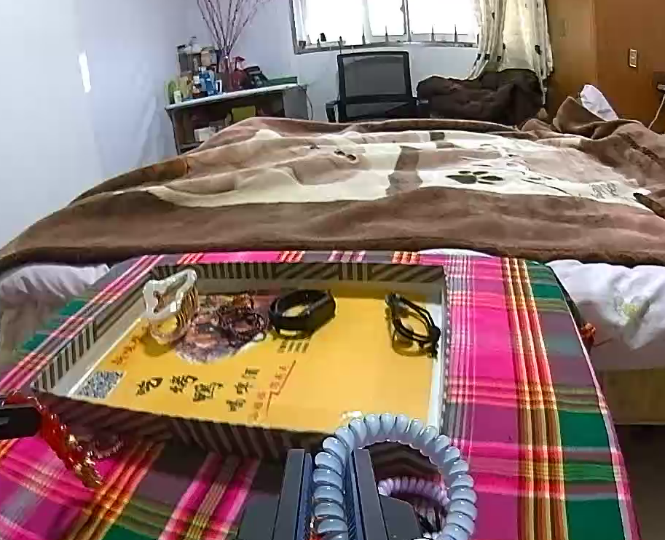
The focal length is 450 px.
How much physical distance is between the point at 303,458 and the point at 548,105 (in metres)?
2.769

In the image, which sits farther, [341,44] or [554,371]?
[341,44]

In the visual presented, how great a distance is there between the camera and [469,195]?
906mm

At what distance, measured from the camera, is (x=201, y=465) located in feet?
0.881

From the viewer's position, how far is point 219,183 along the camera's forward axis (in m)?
0.982

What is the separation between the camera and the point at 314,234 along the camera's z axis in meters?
0.747

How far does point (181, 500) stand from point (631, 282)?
0.654 meters

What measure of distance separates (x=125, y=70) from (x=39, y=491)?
2.357 meters

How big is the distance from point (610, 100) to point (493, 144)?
761 millimetres

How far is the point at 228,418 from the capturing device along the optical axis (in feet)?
1.001

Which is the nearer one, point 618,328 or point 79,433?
point 79,433

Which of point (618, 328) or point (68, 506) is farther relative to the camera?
point (618, 328)

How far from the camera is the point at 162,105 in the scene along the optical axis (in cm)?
239.5

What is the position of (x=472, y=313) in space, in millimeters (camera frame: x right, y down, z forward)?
(134, 39, 414)

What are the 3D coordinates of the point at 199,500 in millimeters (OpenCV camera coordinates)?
(-83, 140, 242)

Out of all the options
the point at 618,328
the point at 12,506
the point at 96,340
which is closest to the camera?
the point at 12,506

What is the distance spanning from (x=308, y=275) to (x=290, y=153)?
34.66 inches

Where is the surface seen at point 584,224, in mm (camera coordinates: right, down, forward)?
(489, -108, 778)

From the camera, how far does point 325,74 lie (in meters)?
2.656

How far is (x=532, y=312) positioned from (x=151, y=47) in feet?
8.531

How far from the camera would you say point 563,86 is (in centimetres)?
207.8

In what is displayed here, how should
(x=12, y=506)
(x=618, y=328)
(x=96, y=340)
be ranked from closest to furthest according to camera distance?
1. (x=12, y=506)
2. (x=96, y=340)
3. (x=618, y=328)

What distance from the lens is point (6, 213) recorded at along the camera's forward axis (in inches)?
54.52
